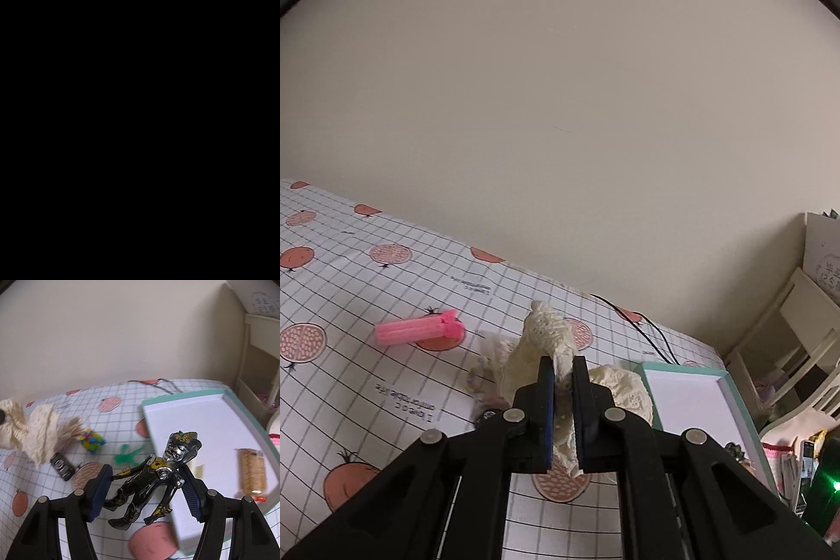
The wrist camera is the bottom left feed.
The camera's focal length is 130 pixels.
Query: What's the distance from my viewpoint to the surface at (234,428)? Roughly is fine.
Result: ~23 cm
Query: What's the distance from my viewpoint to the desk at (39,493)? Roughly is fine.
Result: ~17 cm
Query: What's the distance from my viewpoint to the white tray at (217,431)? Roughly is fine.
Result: ~23 cm
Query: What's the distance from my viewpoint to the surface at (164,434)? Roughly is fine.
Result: ~25 cm
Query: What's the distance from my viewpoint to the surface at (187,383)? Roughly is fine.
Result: ~39 cm
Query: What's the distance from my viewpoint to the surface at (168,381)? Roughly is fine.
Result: ~41 cm
